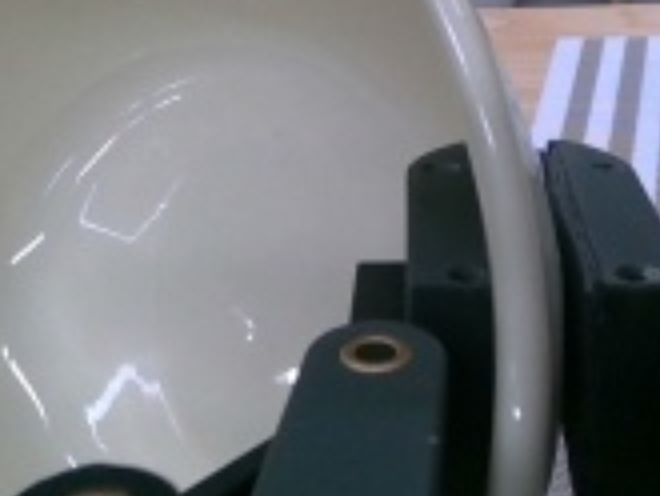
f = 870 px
**Which object lies further away from the lens, the spot at 46,10 or the spot at 650,238?**
The spot at 46,10 is deeper.

**Find the distance between the spot at 638,278 and the camera. No need to be exact.**
Estimated at 0.07 meters.

**Camera-to-spot at 562,402 range? No need to be exact.**
Approximately 0.08 meters.

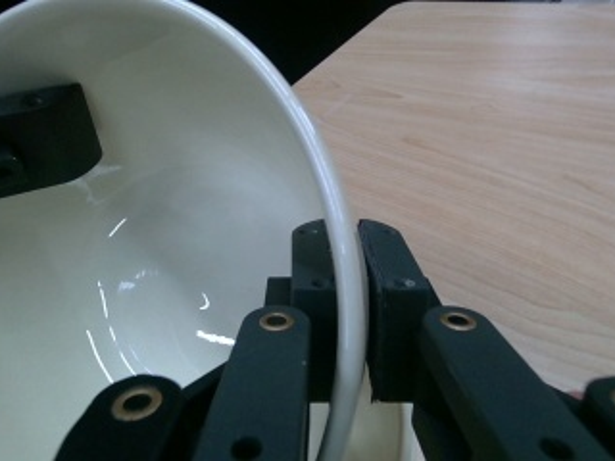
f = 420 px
**Which object lies further away from the lens, the spot at 592,20 or the spot at 364,314?**
The spot at 592,20 is deeper.

**Find the distance between the spot at 318,287 and the camera. No need to be exact.**
Estimated at 0.08 meters.

**Camera-to-spot at 346,171 range? No need to be exact.**
Approximately 0.32 meters.

